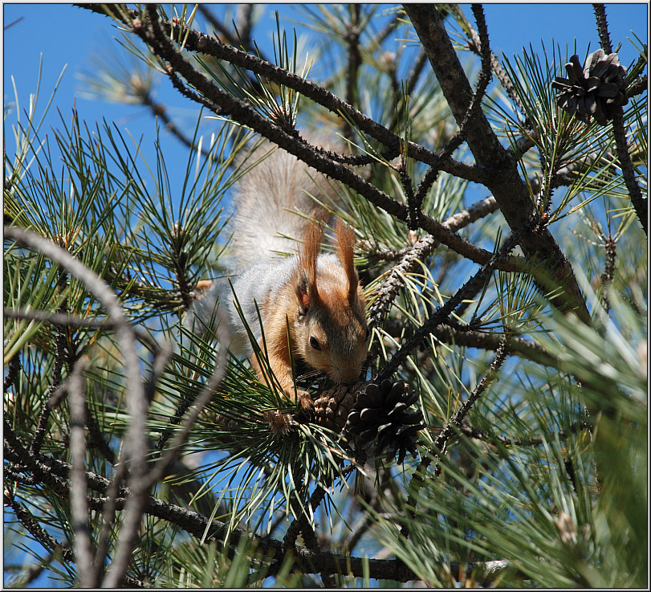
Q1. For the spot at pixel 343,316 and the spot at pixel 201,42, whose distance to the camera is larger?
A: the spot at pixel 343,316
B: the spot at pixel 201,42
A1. A

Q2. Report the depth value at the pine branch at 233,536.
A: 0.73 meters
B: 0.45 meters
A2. B

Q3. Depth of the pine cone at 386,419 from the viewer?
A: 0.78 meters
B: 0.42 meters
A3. B

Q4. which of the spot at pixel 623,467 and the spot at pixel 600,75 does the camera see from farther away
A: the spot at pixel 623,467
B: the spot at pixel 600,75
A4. B

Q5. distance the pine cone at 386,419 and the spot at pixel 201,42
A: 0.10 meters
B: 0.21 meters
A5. B

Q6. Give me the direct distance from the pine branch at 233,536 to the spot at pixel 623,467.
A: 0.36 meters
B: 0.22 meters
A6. B

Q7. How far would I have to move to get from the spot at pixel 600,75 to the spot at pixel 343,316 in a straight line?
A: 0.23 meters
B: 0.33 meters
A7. A

